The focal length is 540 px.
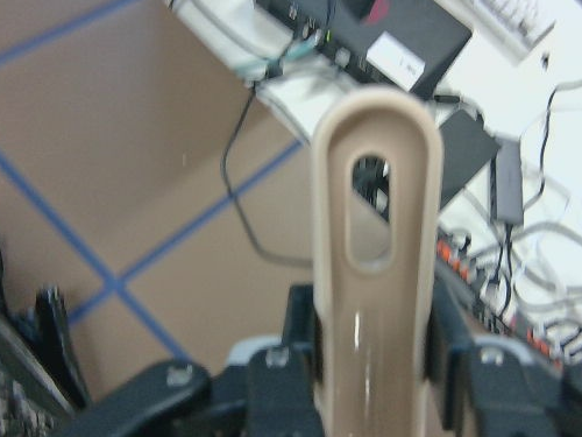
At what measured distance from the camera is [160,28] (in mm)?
590

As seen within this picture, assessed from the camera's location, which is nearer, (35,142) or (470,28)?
(35,142)

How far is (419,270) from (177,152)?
1.431ft

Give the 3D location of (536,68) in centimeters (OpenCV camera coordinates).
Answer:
(40.9, -25.1, 86.4)

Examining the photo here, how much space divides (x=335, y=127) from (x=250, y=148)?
438 millimetres

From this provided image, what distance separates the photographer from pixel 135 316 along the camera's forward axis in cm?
47.9

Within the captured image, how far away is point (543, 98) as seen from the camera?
840 mm

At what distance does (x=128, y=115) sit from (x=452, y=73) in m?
0.481

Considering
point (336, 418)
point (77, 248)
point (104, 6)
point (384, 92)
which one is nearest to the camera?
point (384, 92)

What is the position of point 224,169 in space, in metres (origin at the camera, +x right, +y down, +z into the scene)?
(-0.068, -0.050, 0.550)

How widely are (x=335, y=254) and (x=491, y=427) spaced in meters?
0.076

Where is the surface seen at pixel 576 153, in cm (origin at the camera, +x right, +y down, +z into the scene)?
(44.9, -10.2, 81.5)

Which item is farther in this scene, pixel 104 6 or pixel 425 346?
pixel 104 6

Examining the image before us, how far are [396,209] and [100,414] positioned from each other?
0.089 metres

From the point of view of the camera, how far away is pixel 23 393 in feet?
1.319

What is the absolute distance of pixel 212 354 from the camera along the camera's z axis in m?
0.485

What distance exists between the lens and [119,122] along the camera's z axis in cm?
53.8

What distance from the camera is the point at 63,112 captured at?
0.526 metres

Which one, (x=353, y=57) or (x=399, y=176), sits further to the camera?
(x=353, y=57)

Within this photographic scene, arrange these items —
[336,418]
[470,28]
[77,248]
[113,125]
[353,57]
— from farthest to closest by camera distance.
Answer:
1. [470,28]
2. [353,57]
3. [113,125]
4. [77,248]
5. [336,418]

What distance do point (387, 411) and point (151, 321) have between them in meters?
0.350

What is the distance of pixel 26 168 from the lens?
0.498 m

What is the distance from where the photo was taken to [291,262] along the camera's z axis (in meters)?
0.536
